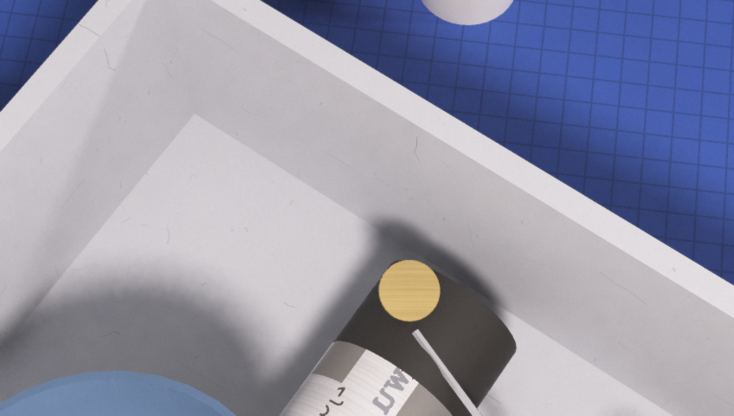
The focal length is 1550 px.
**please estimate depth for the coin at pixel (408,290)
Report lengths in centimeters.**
57.5 cm

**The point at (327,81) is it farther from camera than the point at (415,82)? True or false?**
false

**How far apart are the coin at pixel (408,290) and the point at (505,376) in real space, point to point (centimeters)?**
7.7 cm

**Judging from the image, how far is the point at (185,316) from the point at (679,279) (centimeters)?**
21.8 cm

